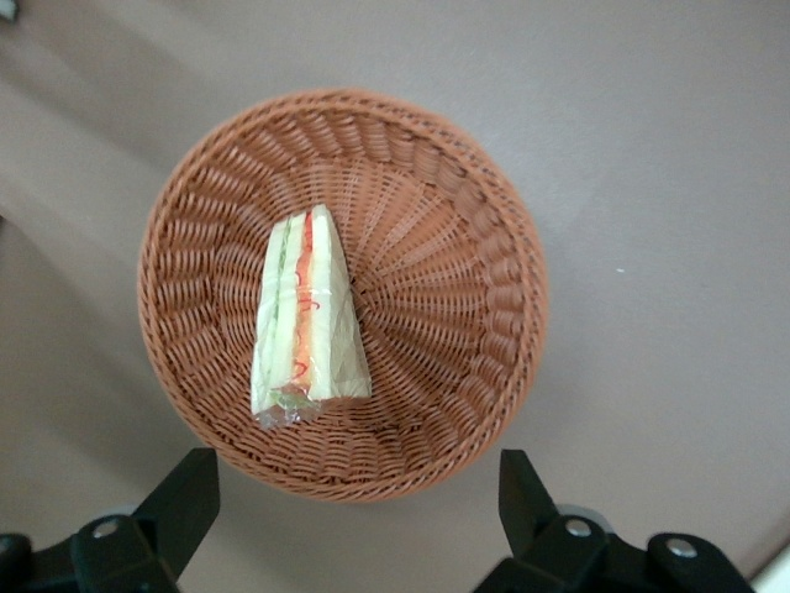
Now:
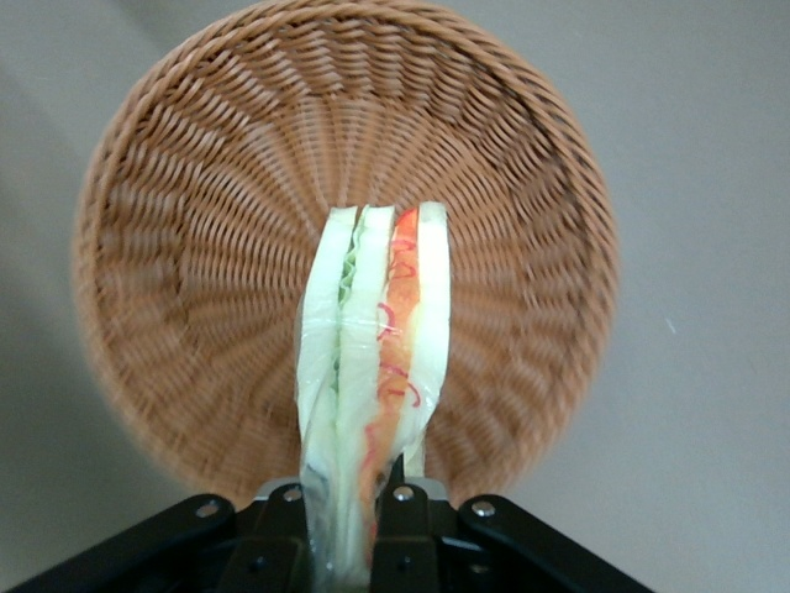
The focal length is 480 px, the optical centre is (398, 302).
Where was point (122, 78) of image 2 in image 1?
[142, 201]
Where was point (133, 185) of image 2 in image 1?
[173, 283]
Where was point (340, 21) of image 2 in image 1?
[276, 122]
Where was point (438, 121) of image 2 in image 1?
[378, 164]
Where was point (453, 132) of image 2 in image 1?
[393, 169]
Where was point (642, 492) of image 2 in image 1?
[630, 408]
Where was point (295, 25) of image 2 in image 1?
[246, 135]
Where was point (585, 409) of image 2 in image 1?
[563, 354]
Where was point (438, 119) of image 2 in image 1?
[378, 162]
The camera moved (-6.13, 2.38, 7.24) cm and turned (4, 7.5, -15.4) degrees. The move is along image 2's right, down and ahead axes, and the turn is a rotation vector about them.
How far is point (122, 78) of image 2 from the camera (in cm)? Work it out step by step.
In image 1: (142, 201)
Lens distortion: small
Corrected for the turn = (142, 201) rotated by (-4, -7.5, 15.4) degrees = (96, 152)
Parallax in y = 152 - 78 = 74 px
Pixels from centre = 152 - 302 = -150 px
Depth = (focal length * move down - pixels from centre * move ahead) / parallax = (480 * 2.38 - (-150) * 7.24) / 74 = (1142.4 - (-1086)) / 74 = 2228.4 / 74 = 30.1 cm
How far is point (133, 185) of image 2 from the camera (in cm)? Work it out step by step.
In image 1: (173, 283)
Lens distortion: small
Corrected for the turn = (173, 283) rotated by (-4, -7.5, 15.4) degrees = (103, 244)
Parallax in y = 244 - 185 = 59 px
Pixels from centre = 244 - 302 = -58 px
Depth = (focal length * move down - pixels from centre * move ahead) / parallax = (480 * 2.38 - (-58) * 7.24) / 59 = (1142.4 - (-419.92)) / 59 = 1562.32 / 59 = 26.5 cm
